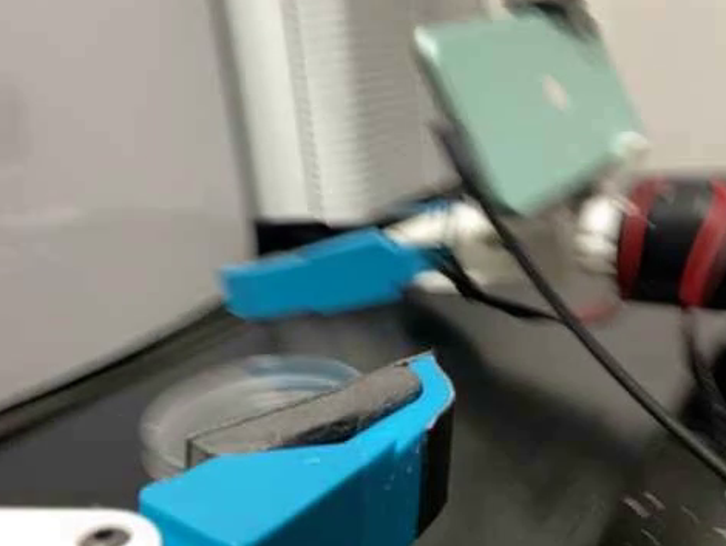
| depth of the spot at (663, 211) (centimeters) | 28 |
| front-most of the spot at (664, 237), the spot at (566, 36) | spot at (664, 237) |
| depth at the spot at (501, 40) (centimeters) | 27 |
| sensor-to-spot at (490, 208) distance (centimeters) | 24 |
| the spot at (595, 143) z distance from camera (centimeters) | 31 |
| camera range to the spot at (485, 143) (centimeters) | 25 |
